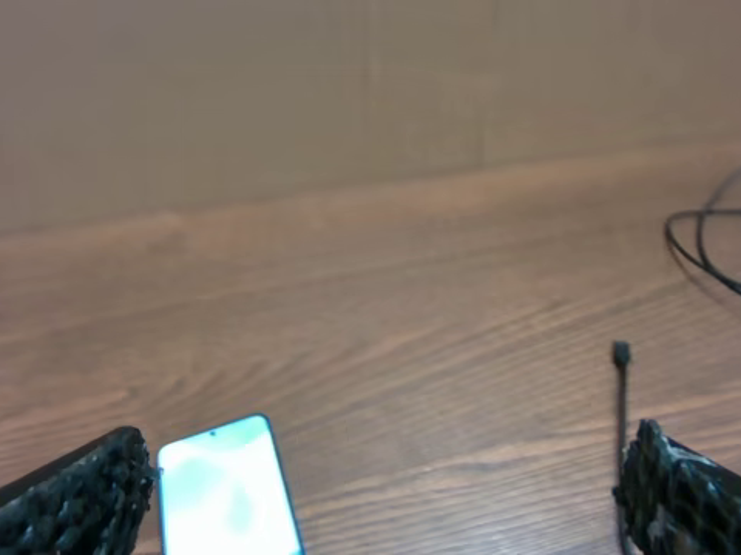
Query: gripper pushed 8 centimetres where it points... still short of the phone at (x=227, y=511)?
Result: yes
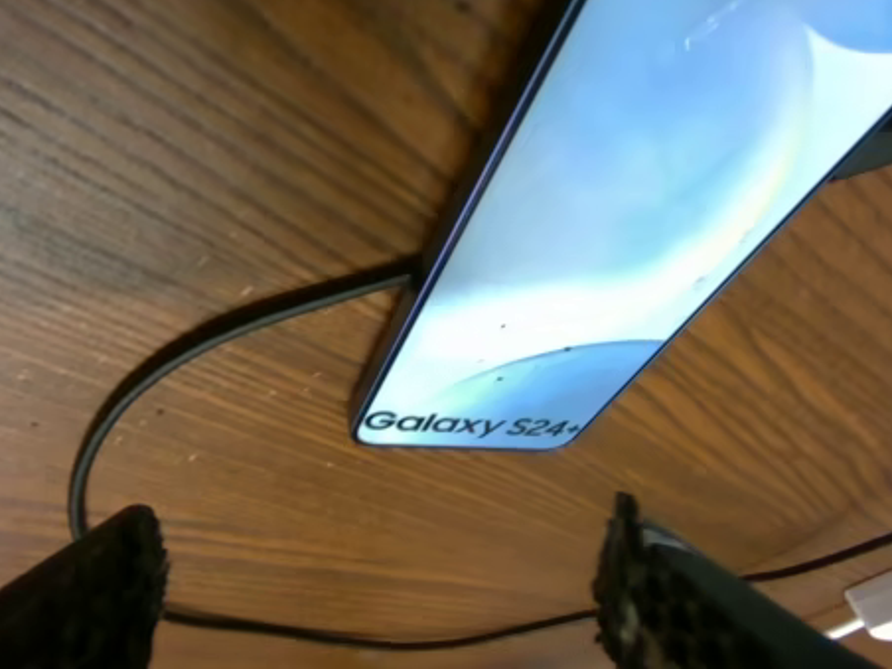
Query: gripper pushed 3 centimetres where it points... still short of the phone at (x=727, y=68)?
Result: yes
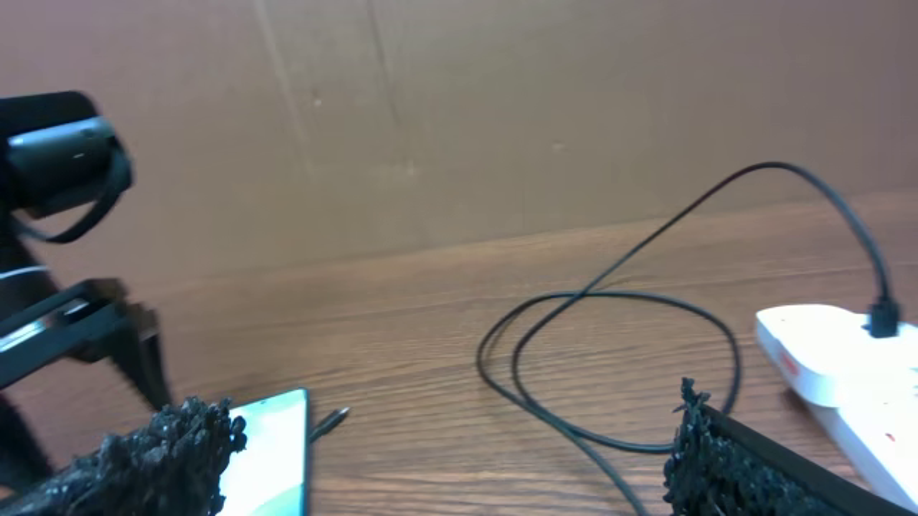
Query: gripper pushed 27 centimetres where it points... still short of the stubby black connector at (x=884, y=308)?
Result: no
